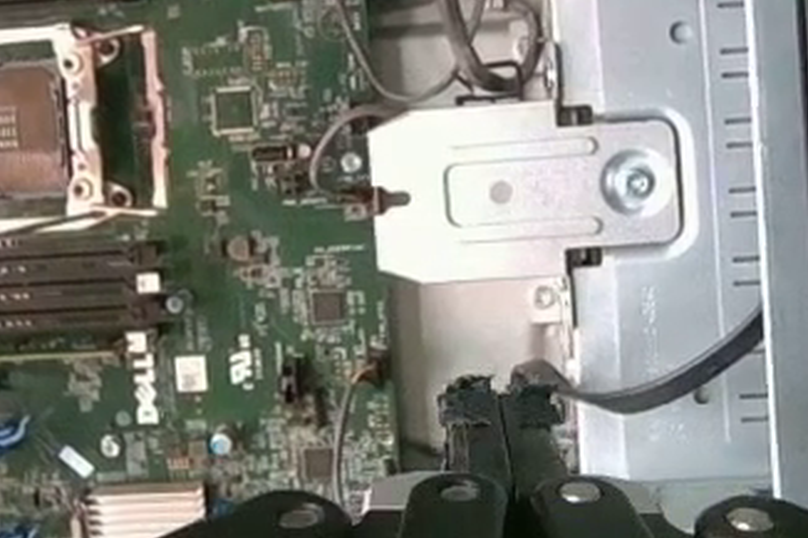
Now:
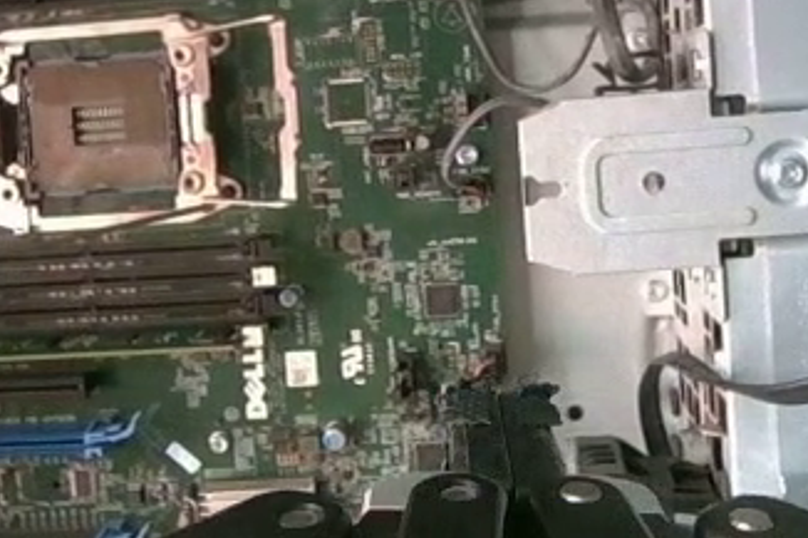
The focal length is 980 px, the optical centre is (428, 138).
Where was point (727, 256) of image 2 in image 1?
[575, 265]
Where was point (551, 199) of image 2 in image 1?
[401, 209]
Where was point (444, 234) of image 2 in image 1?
[331, 241]
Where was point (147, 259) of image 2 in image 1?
[38, 265]
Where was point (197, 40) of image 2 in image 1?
[84, 49]
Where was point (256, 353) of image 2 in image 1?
[146, 358]
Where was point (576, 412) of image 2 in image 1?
hidden
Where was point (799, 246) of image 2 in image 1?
[645, 255]
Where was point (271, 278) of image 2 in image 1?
[155, 285]
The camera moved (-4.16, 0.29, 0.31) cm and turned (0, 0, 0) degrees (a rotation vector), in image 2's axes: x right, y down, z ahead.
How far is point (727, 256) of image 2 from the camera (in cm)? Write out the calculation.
In image 1: (575, 265)
Lens distortion: small
Corrected for the turn = (575, 265) rotated by (0, 0, 0) degrees = (575, 265)
Parallax in x = 575 - 727 = -152 px
Pixels from centre = 575 - 428 = 147 px
Depth = (focal length * move right - pixels from centre * move ahead) / parallax = (980 * (-4.16) - 147 * 0.31) / (-152) = (-4076.8 - 45.57) / (-152) = -4122.37 / (-152) = 27.1 cm
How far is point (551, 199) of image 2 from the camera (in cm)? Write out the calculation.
In image 1: (401, 209)
Lens distortion: small
Corrected for the turn = (401, 209) rotated by (0, 0, 0) degrees = (401, 209)
Parallax in x = 401 - 551 = -150 px
Pixels from centre = 401 - 428 = -27 px
Depth = (focal length * move right - pixels from centre * move ahead) / parallax = (980 * (-4.16) - (-27) * 0.31) / (-150) = (-4076.8 - (-8.37)) / (-150) = -4068.43 / (-150) = 27.1 cm
